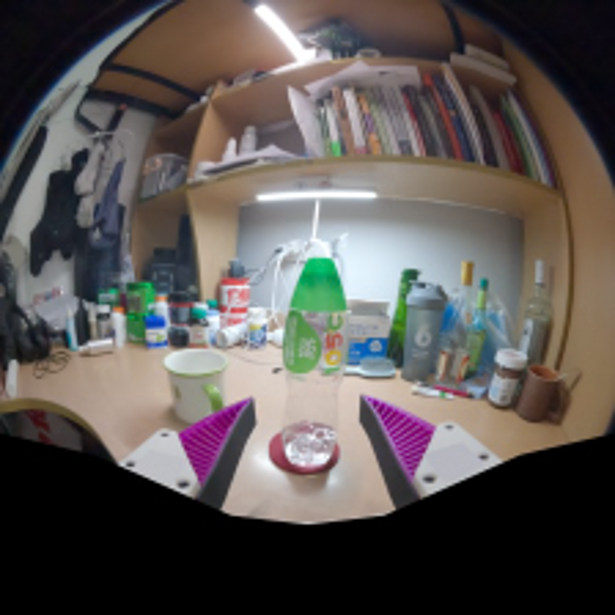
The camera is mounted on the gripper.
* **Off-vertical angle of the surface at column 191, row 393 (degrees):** 6 degrees
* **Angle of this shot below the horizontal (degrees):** 9 degrees
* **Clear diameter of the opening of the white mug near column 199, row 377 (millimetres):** 90 mm
